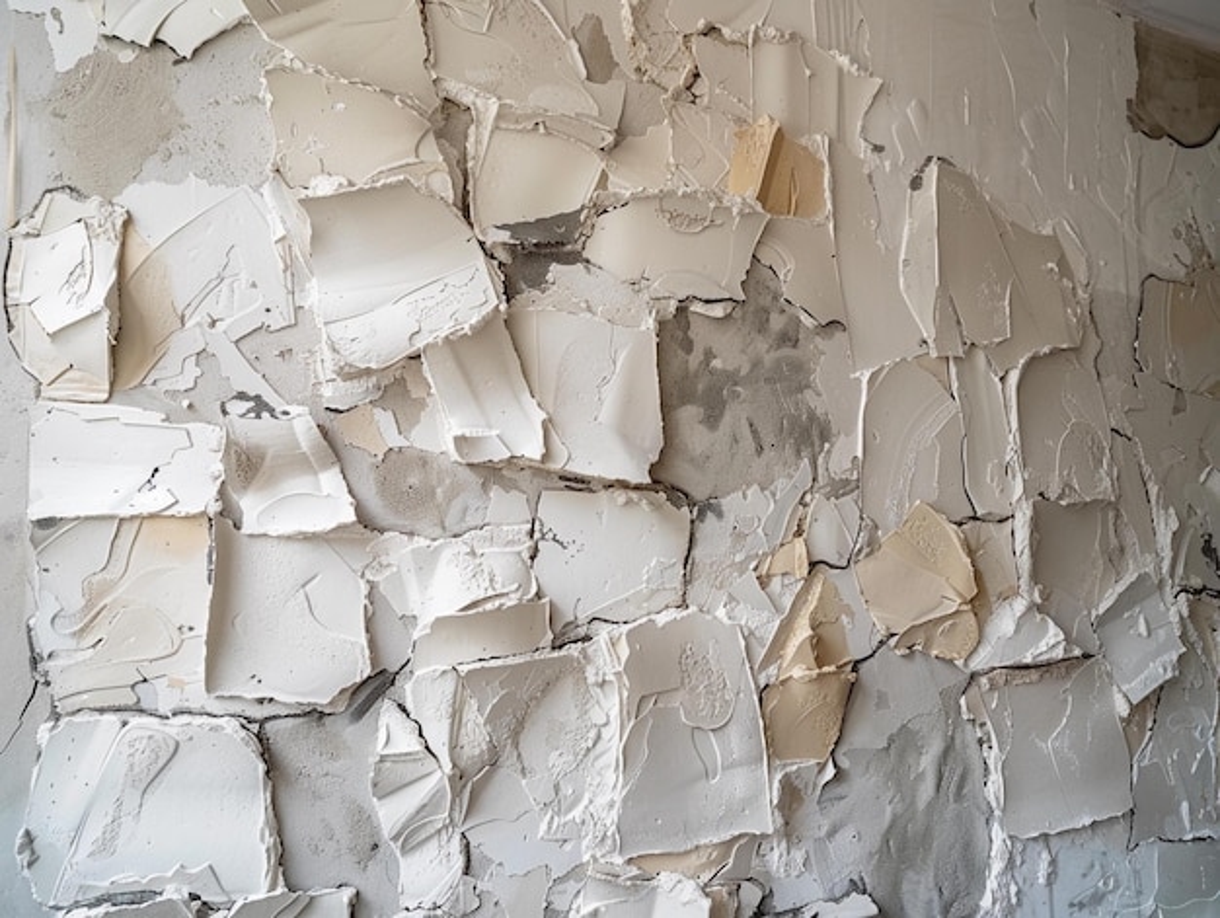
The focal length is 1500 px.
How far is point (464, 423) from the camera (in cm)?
138.6
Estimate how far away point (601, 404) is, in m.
1.445
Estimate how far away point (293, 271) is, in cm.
135.7
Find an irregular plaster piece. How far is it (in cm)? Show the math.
Pixel: (149, 809)
Endpoints: (28, 809), (273, 815)
Span in the image = √((273 - 28)² + (815 - 809)²) = 245 px
Actual span ≈ 21.0 cm
Depth = focal length × actual span / span in the image = 1500 × 21.0 / 245 = 128.6 cm
